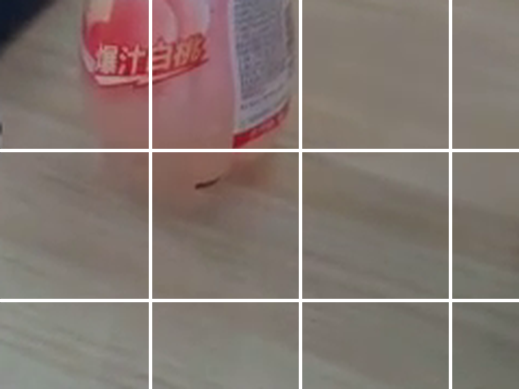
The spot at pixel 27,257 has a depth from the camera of 211 mm.
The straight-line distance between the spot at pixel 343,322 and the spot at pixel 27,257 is 95 mm.
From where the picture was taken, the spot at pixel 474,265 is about 233 mm away.
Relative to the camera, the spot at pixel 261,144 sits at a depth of 224 mm.
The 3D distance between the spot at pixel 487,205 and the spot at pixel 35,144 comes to 157 mm.
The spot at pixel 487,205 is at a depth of 252 mm.
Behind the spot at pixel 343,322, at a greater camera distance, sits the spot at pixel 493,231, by 32 mm.
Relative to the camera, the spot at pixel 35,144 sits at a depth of 242 mm.
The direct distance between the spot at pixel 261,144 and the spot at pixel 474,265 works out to 78 mm.
